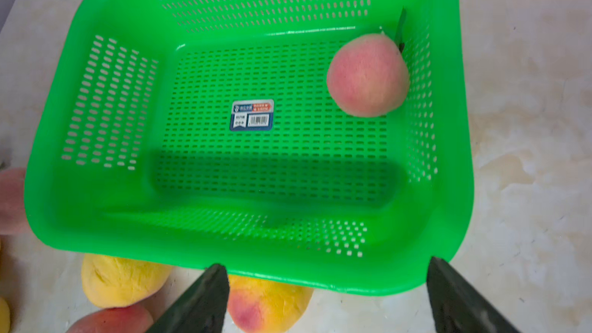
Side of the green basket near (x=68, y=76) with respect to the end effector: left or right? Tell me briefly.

Measured against the claw, the green basket near (x=68, y=76) lies left.

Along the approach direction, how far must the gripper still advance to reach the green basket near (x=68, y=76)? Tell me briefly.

The gripper's remaining advance to be level with the green basket near (x=68, y=76) is 7.6 inches.

